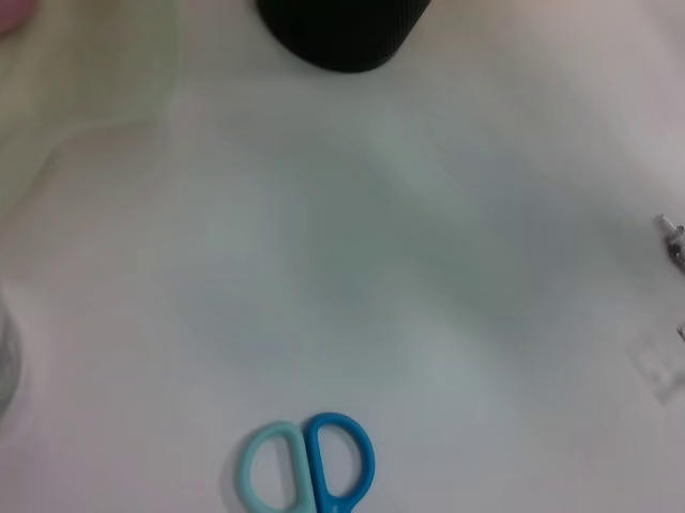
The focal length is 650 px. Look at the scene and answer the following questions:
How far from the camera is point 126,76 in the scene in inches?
10.72

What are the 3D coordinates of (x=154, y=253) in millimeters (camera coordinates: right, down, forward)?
(-70, -2, 252)

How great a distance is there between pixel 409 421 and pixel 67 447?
0.416 ft

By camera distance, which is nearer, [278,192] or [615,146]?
[278,192]

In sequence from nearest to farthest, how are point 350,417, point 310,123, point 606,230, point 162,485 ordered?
1. point 162,485
2. point 350,417
3. point 310,123
4. point 606,230

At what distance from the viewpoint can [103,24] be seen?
27.5 centimetres

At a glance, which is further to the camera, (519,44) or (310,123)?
(519,44)

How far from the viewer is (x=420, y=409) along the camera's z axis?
0.27 meters

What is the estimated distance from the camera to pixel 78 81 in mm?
263

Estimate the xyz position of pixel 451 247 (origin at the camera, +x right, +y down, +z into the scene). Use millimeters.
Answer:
(53, -6, 299)

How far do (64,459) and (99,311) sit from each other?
0.169 ft

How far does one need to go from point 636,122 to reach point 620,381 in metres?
0.16

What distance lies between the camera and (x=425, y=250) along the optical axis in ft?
0.96

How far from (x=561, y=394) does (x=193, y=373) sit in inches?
6.37

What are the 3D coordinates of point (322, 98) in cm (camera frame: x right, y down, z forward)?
(-0.6, -7.5, 30.4)

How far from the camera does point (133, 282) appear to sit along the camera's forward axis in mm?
245

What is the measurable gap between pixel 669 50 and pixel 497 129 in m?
0.16

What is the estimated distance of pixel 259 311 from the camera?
0.26m

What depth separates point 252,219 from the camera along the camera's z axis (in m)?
0.27

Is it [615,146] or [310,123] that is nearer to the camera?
[310,123]

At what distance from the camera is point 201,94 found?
0.28 metres

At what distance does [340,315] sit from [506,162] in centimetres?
12.6

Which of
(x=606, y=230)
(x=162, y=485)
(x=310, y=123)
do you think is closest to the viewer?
(x=162, y=485)
